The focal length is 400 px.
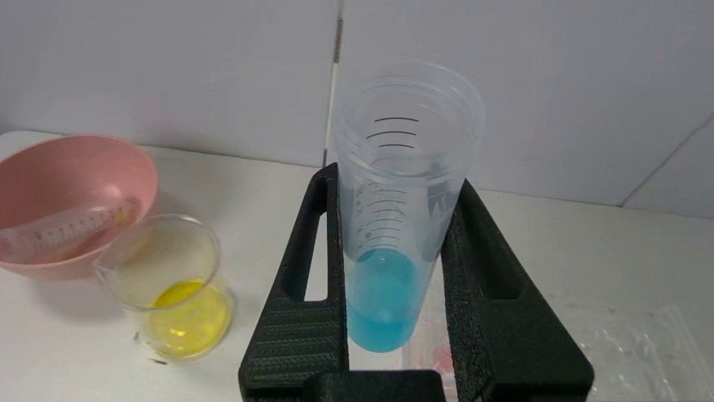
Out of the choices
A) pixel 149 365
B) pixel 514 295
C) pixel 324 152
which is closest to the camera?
pixel 514 295

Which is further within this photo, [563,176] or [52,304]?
[563,176]

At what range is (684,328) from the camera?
1.440ft

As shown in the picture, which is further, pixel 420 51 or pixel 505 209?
pixel 505 209

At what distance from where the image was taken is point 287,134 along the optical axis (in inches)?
18.46

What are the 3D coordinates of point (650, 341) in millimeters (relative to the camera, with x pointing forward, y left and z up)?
(423, -309, -147)

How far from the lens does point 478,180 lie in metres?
0.515

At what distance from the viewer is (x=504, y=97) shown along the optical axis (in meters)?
0.413

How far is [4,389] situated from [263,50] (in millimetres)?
360

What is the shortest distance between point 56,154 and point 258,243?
0.708 ft

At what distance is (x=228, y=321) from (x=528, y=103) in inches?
14.70

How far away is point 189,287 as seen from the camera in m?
0.389

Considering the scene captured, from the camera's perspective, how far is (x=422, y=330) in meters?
0.386

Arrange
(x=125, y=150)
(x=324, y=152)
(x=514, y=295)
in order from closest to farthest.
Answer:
(x=514, y=295), (x=125, y=150), (x=324, y=152)

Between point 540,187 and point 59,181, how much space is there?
553 millimetres

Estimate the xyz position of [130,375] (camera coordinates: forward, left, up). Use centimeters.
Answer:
(34.2, 19.2, -14.8)

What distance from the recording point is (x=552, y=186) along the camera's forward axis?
20.34 inches

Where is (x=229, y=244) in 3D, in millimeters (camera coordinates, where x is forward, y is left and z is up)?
(429, 136, -47)

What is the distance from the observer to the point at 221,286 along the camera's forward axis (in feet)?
1.278

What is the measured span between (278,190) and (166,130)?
151 mm

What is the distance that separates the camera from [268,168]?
0.501m

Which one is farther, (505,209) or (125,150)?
(505,209)

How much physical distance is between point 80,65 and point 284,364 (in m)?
0.463
